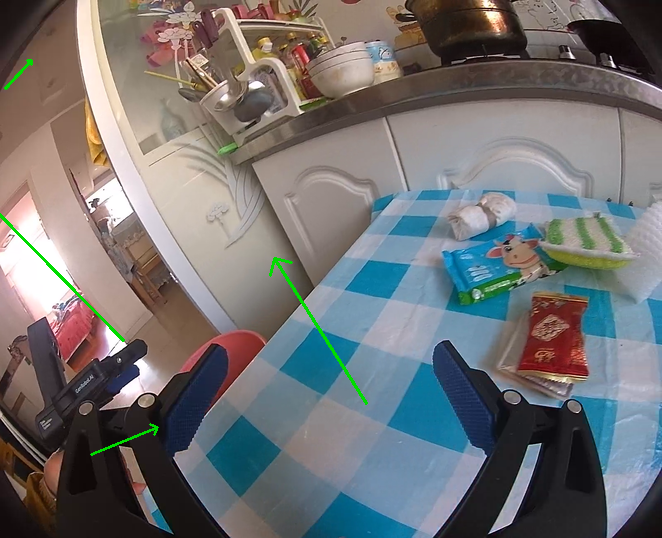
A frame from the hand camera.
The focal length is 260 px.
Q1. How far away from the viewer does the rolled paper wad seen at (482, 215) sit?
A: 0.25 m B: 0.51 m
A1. A: 0.25 m

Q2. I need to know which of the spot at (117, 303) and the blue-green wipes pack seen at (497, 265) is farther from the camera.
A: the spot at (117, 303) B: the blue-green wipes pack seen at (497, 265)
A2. A: the spot at (117, 303)

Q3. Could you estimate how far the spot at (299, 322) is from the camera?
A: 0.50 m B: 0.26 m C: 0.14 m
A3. B: 0.26 m

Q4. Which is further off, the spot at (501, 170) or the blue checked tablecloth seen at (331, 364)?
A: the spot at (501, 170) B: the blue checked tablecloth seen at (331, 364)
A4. A: the spot at (501, 170)

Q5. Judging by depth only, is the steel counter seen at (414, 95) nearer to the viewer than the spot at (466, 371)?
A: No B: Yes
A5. A: No

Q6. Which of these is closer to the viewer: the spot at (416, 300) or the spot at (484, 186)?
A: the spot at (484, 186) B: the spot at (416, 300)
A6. B: the spot at (416, 300)

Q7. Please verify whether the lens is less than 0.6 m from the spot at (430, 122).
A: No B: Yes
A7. B: Yes

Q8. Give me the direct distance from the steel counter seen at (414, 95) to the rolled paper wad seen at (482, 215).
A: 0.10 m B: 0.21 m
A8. B: 0.21 m

